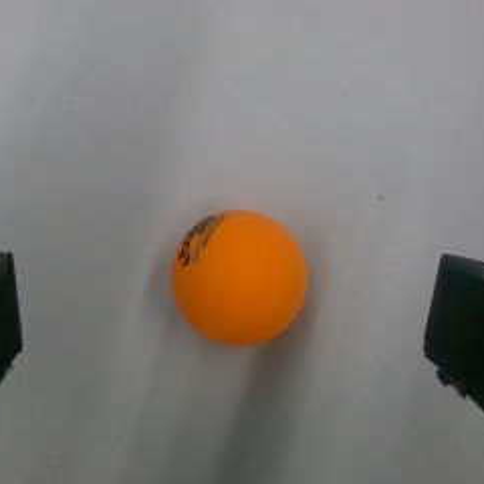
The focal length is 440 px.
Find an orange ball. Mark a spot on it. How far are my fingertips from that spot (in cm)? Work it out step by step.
Where the fingertips would meet: pixel (220, 271), depth ≈ 11.4 cm
Orange ball: pixel (238, 277), depth ≈ 11.7 cm
Forward = object depth - fingertip depth = 11.7 - 11.4 = 0.3 cm
Right of the fingertips ≈ 0.5 cm
Down from the fingertips ≈ 0.2 cm
Total distance = √(forward² + right² + down²) = √(0.3² + 0.5² + 0.2²) = 0.6 cm
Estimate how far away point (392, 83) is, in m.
0.15
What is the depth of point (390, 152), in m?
0.15
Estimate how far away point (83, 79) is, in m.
0.17
